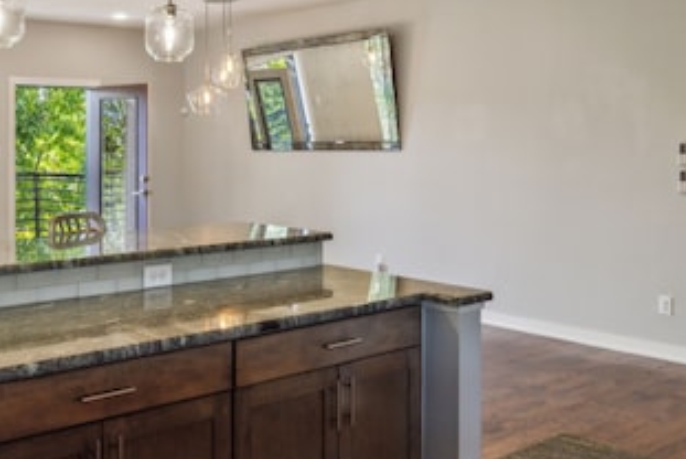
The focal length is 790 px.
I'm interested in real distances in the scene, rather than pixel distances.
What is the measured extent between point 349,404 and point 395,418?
0.23 m

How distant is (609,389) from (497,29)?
2.62 meters

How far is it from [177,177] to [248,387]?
21.1 feet

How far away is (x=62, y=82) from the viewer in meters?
7.34

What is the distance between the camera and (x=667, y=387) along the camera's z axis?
4.82m

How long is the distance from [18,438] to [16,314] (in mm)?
577

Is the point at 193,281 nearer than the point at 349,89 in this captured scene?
Yes

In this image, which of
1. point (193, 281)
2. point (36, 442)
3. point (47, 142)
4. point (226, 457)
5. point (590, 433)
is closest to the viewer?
point (36, 442)

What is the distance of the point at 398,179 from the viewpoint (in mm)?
6738

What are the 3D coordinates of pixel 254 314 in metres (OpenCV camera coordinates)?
(-0.27, 0.25, 2.40)

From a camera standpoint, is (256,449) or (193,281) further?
(193,281)

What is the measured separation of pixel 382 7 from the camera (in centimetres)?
660

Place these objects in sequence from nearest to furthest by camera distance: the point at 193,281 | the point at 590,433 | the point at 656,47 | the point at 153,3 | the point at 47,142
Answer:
the point at 193,281, the point at 590,433, the point at 656,47, the point at 153,3, the point at 47,142

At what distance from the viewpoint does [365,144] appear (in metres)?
6.90

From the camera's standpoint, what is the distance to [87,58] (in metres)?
7.51

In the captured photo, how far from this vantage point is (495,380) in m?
4.82

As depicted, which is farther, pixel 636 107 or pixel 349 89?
pixel 349 89

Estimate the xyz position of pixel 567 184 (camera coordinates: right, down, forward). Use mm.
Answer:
(1489, -325, 5711)

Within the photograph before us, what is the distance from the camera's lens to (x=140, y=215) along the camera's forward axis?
817 cm

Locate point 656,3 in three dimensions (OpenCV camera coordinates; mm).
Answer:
(1895, -1407, 5162)

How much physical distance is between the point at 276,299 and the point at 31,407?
998 mm

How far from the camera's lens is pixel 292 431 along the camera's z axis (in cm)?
242

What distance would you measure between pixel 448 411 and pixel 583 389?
84.6 inches
